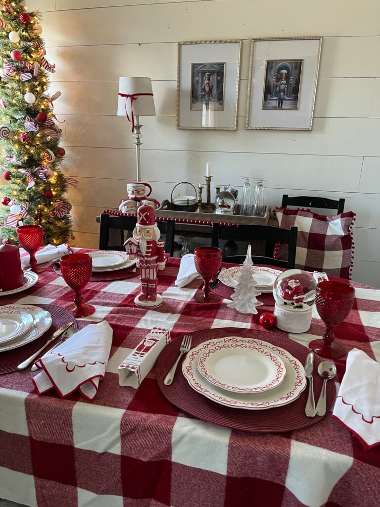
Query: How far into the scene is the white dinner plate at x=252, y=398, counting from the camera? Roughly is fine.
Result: 3 feet.
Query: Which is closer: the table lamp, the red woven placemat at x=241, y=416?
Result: The red woven placemat, I think.
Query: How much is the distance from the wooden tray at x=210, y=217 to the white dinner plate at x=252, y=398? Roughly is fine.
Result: Around 6 feet, point to point.
